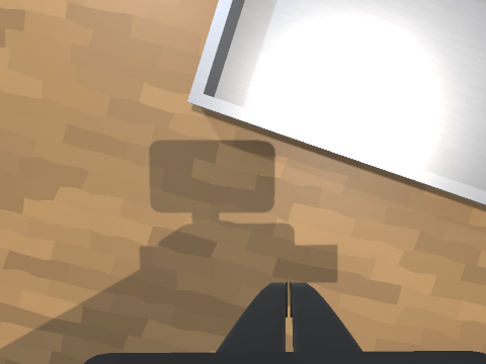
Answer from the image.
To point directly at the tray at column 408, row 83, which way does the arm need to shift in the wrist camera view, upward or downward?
Up from the camera's view.

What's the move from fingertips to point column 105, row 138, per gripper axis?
Point column 105, row 138 is 11.3 centimeters to the left, 5.5 centimeters up and 9.8 centimeters forward.

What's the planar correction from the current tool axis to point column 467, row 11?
Roughly 10.5 centimeters to the right and 12.9 centimeters up.

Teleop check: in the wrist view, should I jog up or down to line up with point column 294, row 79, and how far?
9.0 centimeters up.

